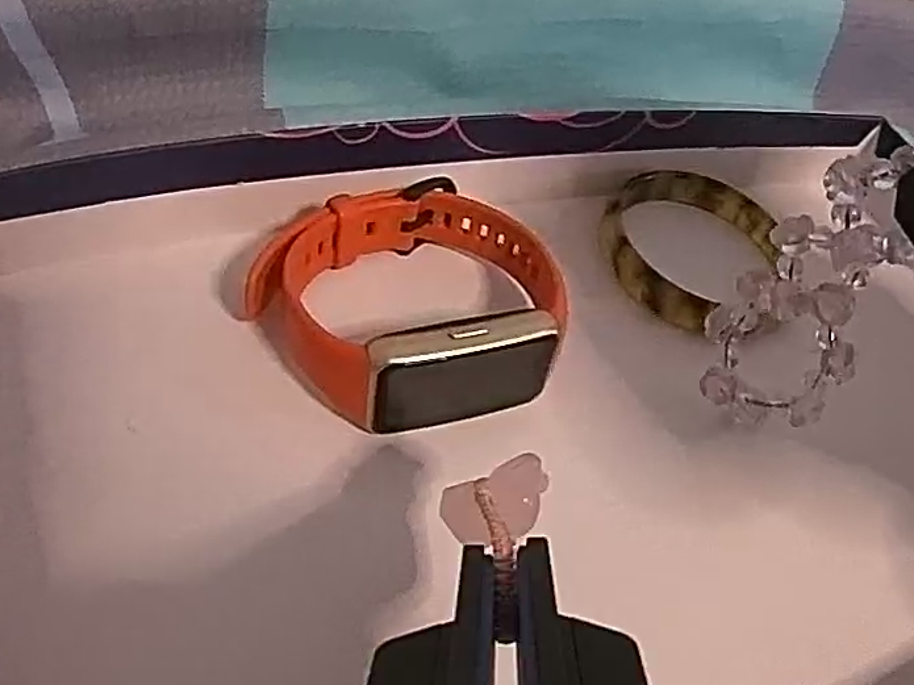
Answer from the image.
Give your best guess for how wide the orange-strapped smartwatch is.
1) 4 cm
2) 7 cm
Answer: 2)
Camera-to-orange-strapped smartwatch range?
1) 44 cm
2) 17 cm
3) 27 cm
4) 10 cm
Answer: 2)
